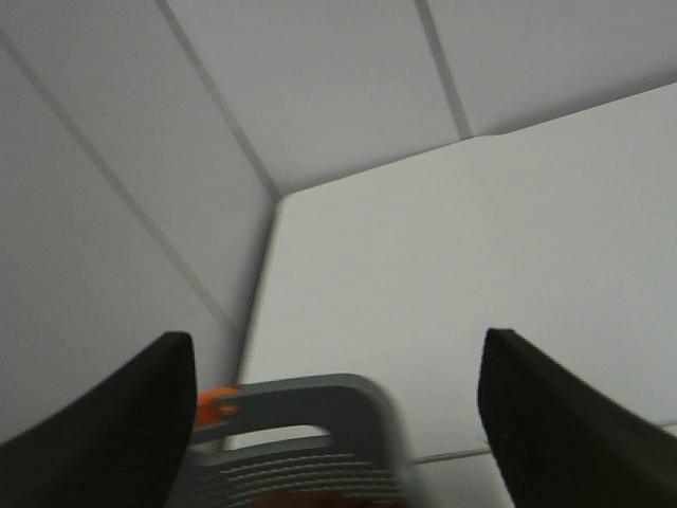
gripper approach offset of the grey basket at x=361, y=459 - 8.0 in
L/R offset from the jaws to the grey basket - right: 0.8 in
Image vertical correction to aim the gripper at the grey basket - down
